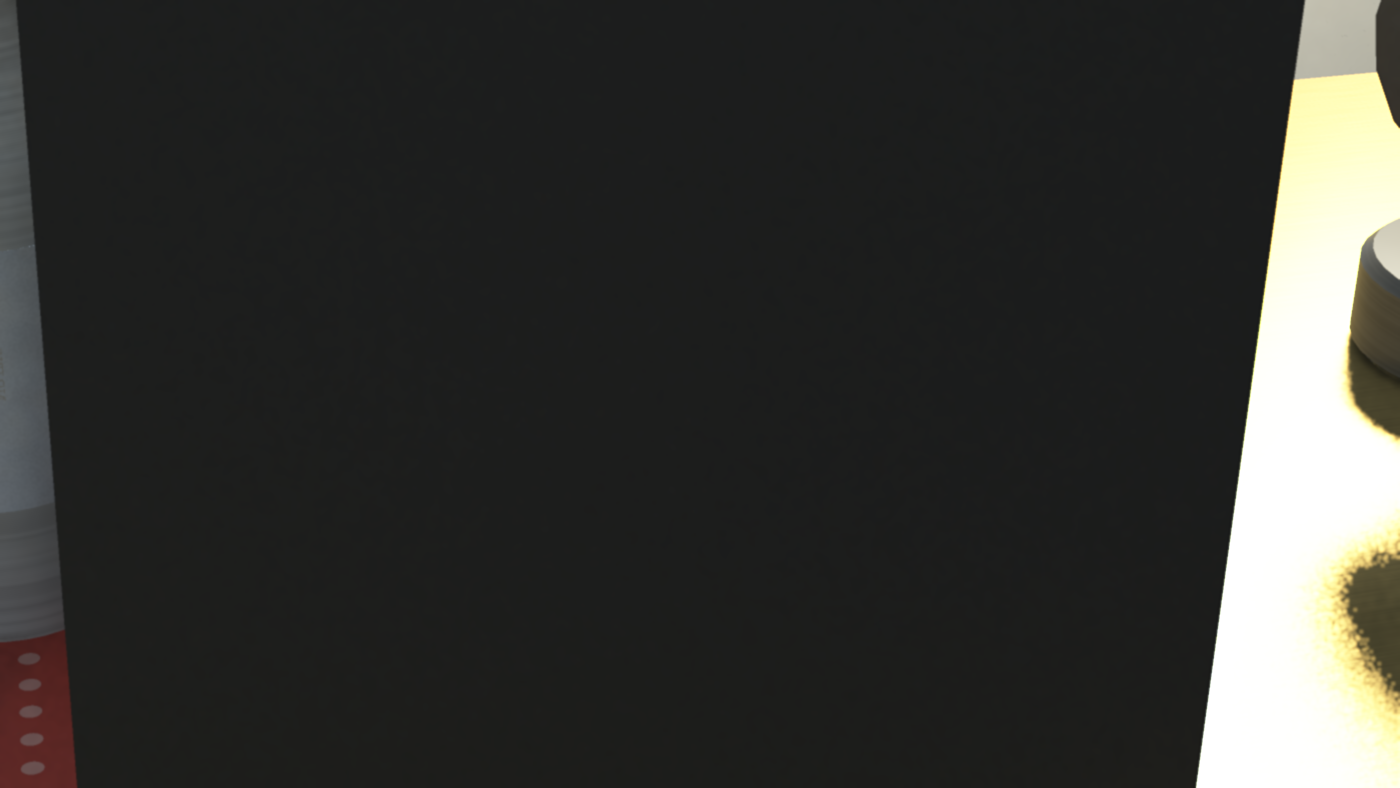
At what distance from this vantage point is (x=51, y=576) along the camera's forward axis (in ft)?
2.458

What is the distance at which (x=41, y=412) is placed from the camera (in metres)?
0.727

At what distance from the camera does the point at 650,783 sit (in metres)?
0.668

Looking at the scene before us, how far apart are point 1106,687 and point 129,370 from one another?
241mm

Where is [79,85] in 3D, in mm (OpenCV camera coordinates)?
(-132, -65, 584)

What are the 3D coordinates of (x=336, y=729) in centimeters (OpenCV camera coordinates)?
(-8.7, 8.0, 65.8)

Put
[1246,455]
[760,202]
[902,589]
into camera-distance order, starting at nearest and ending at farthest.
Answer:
[760,202]
[902,589]
[1246,455]

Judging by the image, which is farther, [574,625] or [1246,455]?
[1246,455]

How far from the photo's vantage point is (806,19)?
22.96 inches

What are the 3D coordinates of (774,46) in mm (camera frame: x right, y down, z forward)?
(16, -74, 586)

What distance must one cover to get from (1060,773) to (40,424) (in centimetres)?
28.2

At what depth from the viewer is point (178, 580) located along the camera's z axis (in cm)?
63.8

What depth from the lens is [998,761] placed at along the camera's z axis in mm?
668

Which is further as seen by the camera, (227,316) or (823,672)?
(823,672)

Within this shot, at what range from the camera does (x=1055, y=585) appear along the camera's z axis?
647 millimetres

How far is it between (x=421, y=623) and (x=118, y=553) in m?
0.072

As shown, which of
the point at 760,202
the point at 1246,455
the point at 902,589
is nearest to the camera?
the point at 760,202

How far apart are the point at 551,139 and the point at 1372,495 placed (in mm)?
371

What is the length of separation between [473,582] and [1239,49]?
212 mm

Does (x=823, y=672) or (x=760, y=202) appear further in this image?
(x=823, y=672)

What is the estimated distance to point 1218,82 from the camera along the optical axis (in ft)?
1.944

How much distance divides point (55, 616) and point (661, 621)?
19.9 cm

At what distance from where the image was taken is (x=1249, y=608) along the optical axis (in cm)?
79.5
